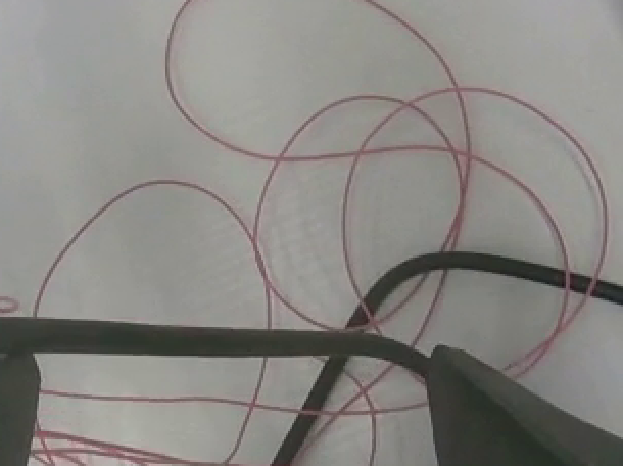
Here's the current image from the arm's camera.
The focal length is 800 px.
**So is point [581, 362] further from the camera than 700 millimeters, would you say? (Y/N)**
N

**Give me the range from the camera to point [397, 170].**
About 307 millimeters

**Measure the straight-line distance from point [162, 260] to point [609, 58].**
About 183 millimeters

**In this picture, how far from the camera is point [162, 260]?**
About 309 millimeters

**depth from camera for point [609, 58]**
About 309 millimeters

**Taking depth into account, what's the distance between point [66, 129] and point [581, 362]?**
About 219 millimeters

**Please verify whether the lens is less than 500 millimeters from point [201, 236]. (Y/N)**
Y

